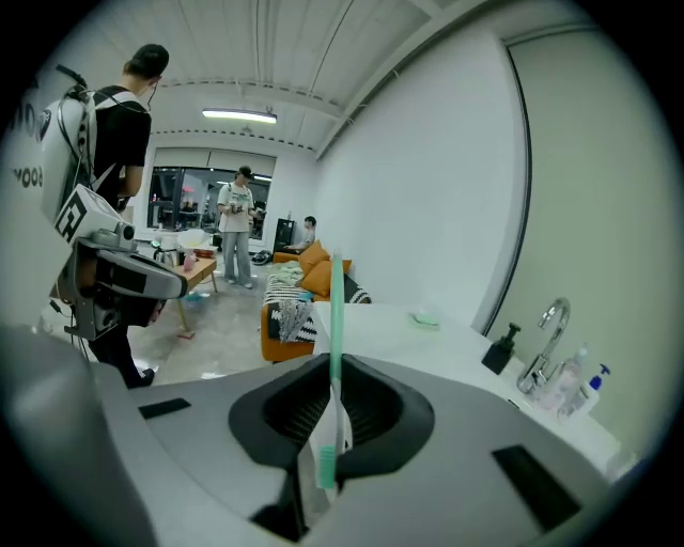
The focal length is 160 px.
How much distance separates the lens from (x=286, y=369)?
0.087 metres

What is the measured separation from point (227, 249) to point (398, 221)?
86.55 inches

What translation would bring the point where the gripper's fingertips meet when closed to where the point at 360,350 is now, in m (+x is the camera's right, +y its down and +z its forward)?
(0.058, 0.114, 0.227)

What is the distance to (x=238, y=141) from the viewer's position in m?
2.857

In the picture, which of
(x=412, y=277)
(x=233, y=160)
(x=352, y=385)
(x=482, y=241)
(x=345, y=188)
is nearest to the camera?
(x=352, y=385)

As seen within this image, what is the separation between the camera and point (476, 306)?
1.514 ft

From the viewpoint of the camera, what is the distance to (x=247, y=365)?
0.986 metres

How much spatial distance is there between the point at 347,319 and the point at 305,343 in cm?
59.6

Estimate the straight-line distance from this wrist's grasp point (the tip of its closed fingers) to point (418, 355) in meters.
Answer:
0.379

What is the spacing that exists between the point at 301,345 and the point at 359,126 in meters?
2.420

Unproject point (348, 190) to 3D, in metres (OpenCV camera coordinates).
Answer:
(0.125, -0.932, 1.659)

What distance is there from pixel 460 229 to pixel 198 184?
5.289 metres

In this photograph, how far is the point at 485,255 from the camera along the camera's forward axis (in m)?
0.445

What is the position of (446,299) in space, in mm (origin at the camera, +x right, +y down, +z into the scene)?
(440, 99, 579)

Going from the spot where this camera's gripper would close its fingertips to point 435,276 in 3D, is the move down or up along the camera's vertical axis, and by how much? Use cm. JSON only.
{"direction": "up", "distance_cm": 4.9}

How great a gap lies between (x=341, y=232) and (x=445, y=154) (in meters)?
1.249

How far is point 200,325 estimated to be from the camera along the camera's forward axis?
1.194 m

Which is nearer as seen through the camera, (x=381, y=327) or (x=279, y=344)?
(x=381, y=327)

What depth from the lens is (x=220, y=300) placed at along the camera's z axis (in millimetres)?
1666

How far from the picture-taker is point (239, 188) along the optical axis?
1798 millimetres

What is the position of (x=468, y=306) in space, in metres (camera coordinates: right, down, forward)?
(0.476, 0.112, 0.487)

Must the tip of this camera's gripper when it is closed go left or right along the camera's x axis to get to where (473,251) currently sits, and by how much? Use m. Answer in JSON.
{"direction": "right", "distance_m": 0.508}

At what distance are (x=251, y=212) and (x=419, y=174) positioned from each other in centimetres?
208.5

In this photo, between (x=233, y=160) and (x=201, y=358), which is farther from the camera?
(x=233, y=160)

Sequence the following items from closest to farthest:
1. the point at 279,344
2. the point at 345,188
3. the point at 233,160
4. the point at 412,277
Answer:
1. the point at 412,277
2. the point at 279,344
3. the point at 345,188
4. the point at 233,160

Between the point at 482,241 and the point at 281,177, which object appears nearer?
the point at 482,241

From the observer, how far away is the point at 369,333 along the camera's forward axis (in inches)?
16.10
